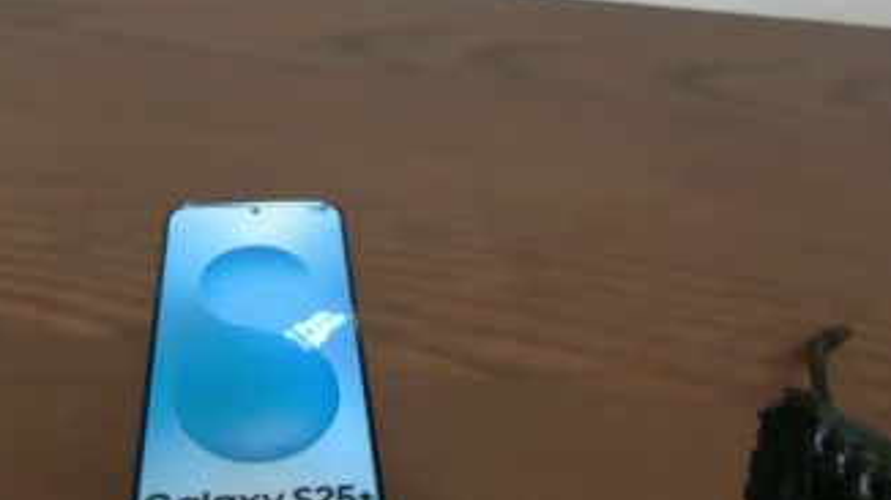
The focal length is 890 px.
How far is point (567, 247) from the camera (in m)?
0.384
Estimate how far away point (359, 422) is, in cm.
29.0
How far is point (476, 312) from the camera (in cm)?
34.7
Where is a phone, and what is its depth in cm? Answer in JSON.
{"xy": [255, 435], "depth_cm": 28.4}
